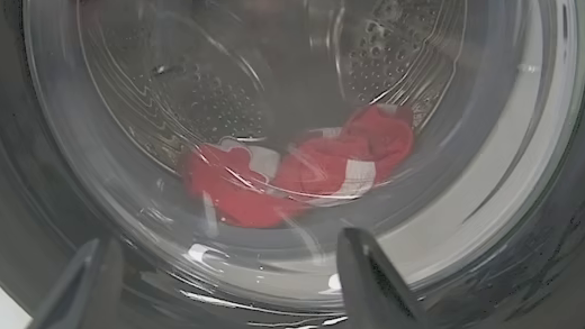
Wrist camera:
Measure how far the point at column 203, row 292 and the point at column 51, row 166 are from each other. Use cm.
13.3 cm
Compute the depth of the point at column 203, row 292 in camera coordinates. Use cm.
37.8 cm
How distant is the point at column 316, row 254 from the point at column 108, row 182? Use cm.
15.7 cm
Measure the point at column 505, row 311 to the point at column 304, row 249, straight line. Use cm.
13.7 cm
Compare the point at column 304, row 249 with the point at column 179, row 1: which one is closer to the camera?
the point at column 179, row 1
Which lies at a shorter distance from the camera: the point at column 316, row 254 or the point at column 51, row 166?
the point at column 51, row 166
